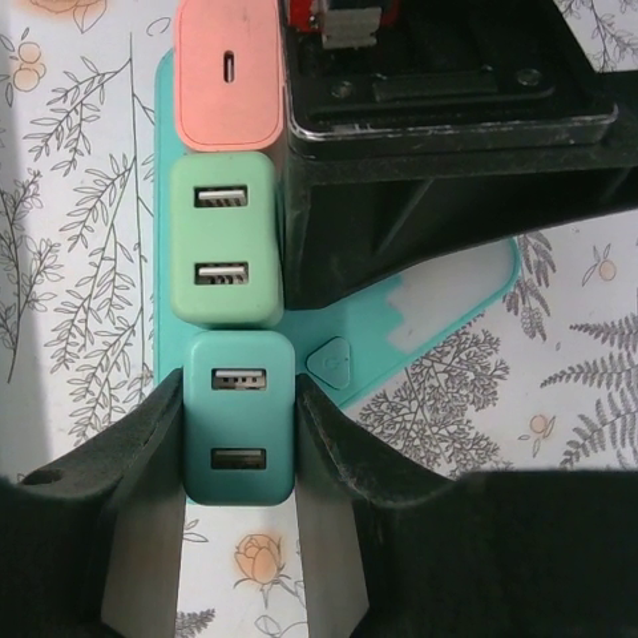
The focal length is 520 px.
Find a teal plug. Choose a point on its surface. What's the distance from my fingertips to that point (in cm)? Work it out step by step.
Where the fingertips would meet: at (241, 384), depth ≈ 14.9 cm
Teal plug: at (239, 419), depth ≈ 11.8 cm
Forward = object depth - fingertip depth = 11.8 - 14.9 = -3.1 cm
Right of the fingertips ≈ 0.0 cm
Down from the fingertips ≈ 0.4 cm
Total distance = √(forward² + right² + down²) = √((-3.1)² + 0.0² + 0.4²) = 3.1 cm
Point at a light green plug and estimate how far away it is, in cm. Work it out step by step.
Location: (225, 239)
Opposite edges: (221, 153), (227, 324)
Apparent size = √((227 - 221)² + (324 - 153)²) = 171 px
Physical size ≈ 4.0 cm
Distance from the camera = focal length · physical size / apparent size = 520 · 4.0 / 171 = 12.2 cm
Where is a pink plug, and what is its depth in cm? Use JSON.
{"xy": [229, 73], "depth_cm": 12.8}
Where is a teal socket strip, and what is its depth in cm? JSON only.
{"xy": [418, 299], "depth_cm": 21.1}
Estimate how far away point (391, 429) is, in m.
0.206
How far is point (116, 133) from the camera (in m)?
0.198
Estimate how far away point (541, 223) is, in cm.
11.4
